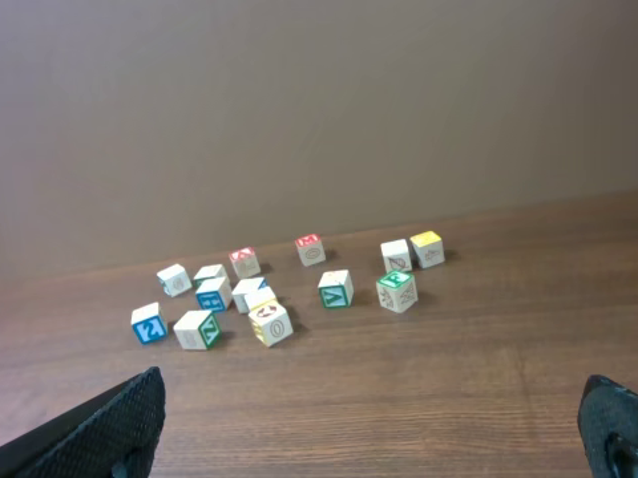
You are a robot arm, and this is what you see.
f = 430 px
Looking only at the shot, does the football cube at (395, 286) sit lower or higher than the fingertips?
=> Higher
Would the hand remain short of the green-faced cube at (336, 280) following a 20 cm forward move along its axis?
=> Yes
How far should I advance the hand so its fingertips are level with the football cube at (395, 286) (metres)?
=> Roughly 0.301 m
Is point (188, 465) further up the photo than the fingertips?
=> No
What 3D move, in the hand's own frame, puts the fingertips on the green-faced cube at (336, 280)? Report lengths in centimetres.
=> 4.0 cm left; 16.4 cm down; 33.3 cm forward
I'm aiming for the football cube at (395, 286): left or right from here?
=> Right
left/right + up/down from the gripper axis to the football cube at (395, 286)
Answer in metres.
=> 0.021 m right; 0.151 m down
